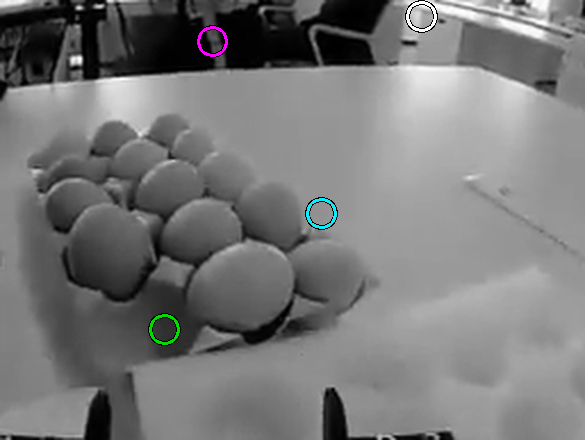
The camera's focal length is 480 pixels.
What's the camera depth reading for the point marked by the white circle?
3235 millimetres.
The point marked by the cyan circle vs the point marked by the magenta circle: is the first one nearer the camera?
Yes.
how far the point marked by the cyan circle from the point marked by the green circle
197 millimetres.
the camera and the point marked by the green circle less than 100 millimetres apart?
No.
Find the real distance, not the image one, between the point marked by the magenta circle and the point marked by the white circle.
1835 millimetres.
